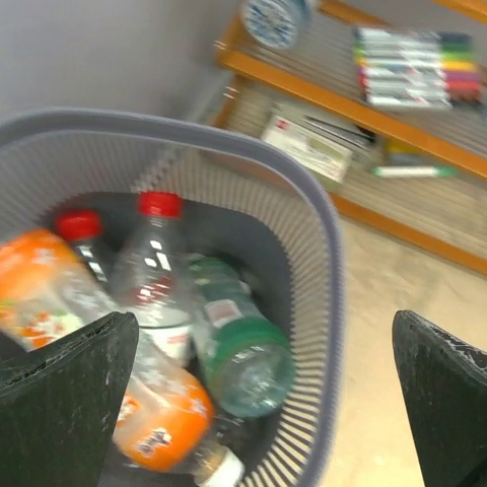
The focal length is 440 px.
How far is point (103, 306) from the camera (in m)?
0.287
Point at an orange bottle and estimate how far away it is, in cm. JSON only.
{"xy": [29, 286], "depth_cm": 26.5}
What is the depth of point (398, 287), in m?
0.589
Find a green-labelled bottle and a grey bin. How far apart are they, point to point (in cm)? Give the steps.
Green-labelled bottle: at (241, 344), depth ≈ 30.3 cm
Grey bin: at (62, 157), depth ≈ 30.0 cm
Gap across the image ≈ 17.9 cm
Depth gap = 30.3 − 30.0 = 0.3 cm
Straight-line distance = √(gap across the image² + depth gap²) = √(17.9² + 0.3²) = 17.9 cm
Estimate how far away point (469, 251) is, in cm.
62.0
